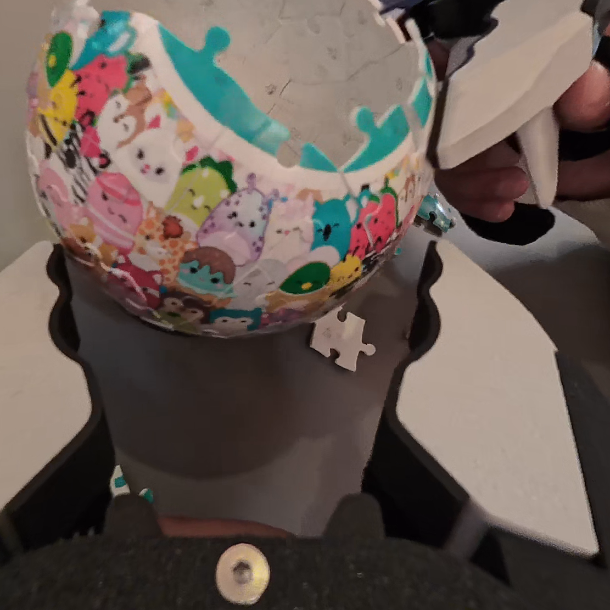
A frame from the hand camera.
If I'm looking through this camera, how far away is the puzzle ball at (230, 196) (cm)? Leave out the unit.
8.4

Find the depth of the surface at (204, 123). Measure in cm. Leave out the unit.
8.0

Tell me the distance from the viewpoint to the surface at (262, 141). Measure in cm. Leave out the unit.
8.4

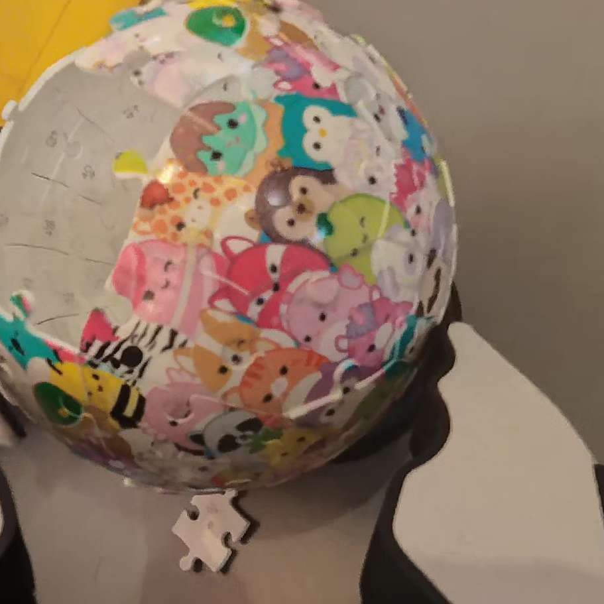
If I'm looking through this camera, how far away is the ball at (288, 264) (cm)? Leave out the unit.
9.4

Find the depth of the surface at (122, 459). Measure in cm. Leave out the unit.
10.6

Tell me the distance from the viewpoint to the surface at (562, 237). Measure in cm. Leave out the unit.
17.5

